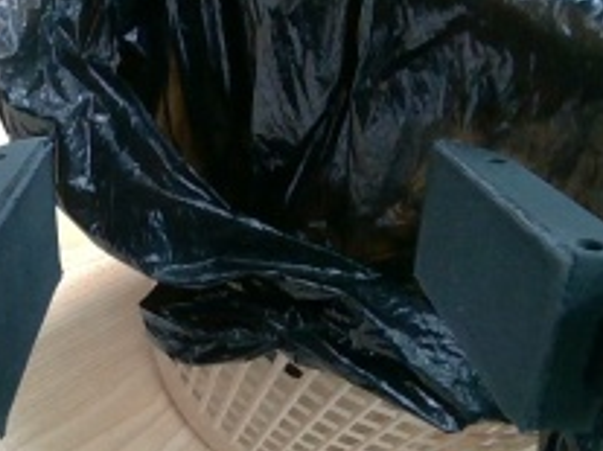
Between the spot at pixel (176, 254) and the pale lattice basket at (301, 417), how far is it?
Around 13.2 centimetres

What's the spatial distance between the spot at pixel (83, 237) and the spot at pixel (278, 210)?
Around 24.6 centimetres

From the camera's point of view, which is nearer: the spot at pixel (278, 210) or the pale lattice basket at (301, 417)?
The spot at pixel (278, 210)

